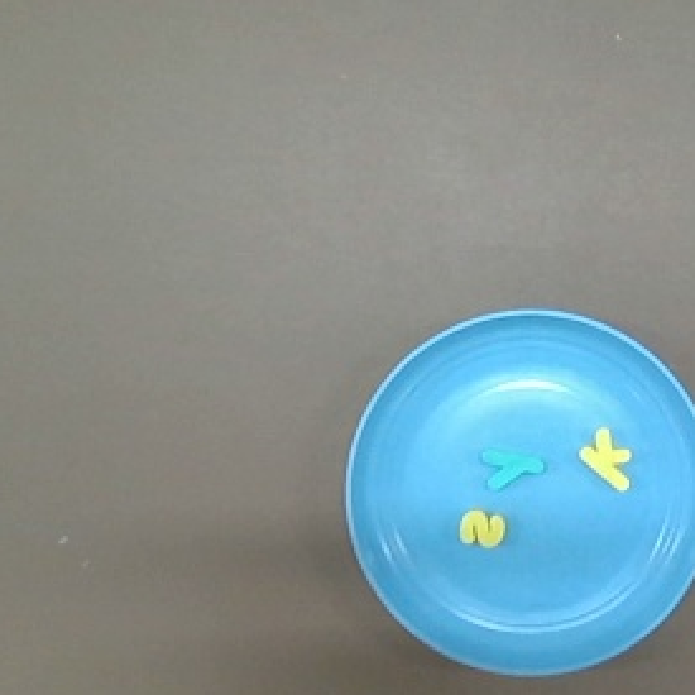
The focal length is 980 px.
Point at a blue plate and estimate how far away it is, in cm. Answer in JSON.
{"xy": [534, 471], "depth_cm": 53.9}
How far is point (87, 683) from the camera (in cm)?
56.3
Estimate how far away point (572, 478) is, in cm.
54.1
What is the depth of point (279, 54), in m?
0.534
